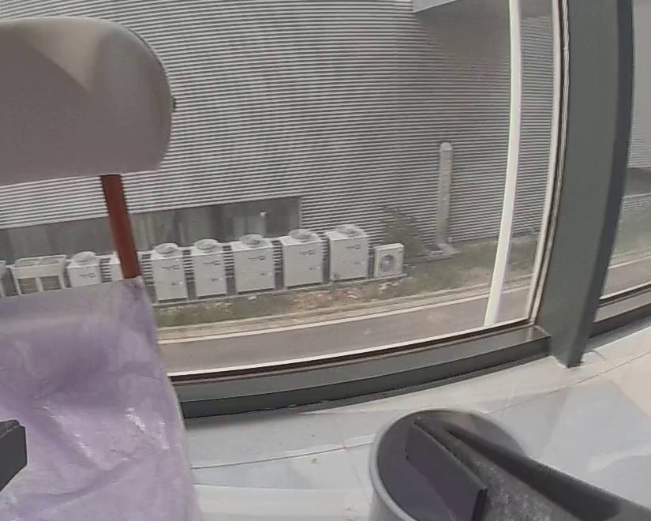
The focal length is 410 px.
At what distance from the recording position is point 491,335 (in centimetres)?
109.8

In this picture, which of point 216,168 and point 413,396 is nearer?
point 216,168

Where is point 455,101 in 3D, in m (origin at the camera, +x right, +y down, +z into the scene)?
(0.287, -0.325, 0.849)

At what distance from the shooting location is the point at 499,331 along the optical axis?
111.0 centimetres

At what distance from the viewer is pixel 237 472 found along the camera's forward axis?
742 mm

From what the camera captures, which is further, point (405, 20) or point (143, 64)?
point (405, 20)

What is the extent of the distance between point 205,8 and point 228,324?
63.9 centimetres

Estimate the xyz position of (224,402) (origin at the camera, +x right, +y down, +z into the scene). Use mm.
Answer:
(-207, 314, 858)

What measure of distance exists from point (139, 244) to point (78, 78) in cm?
47.1

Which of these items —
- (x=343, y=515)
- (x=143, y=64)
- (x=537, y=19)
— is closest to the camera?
(x=143, y=64)

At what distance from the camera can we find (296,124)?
75.9cm

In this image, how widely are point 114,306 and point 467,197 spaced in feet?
2.627

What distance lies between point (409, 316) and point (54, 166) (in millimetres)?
855

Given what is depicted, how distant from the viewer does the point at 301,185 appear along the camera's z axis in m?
0.810

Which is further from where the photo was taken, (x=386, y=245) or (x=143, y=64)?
(x=386, y=245)

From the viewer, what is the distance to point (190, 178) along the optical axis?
0.731 m

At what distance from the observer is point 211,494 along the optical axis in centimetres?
68.7

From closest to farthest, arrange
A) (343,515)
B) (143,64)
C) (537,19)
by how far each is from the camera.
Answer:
(143,64) < (343,515) < (537,19)

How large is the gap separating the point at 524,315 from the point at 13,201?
50.57 inches

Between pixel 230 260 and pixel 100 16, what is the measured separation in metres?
0.529

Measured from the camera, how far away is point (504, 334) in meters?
1.102

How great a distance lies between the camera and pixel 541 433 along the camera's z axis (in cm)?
85.8

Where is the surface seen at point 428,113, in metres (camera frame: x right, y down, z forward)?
(0.222, -0.297, 0.839)
